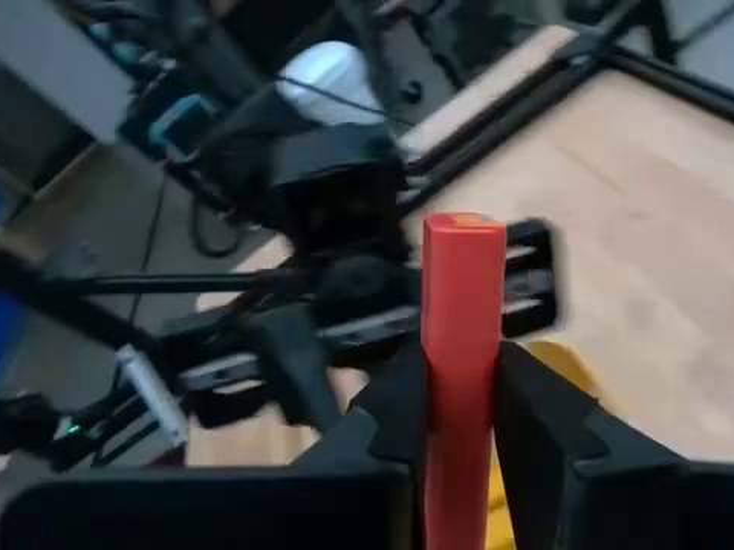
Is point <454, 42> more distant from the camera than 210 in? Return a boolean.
false
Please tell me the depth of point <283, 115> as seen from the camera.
roughly 10.4 in
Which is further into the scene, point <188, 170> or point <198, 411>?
point <188, 170>
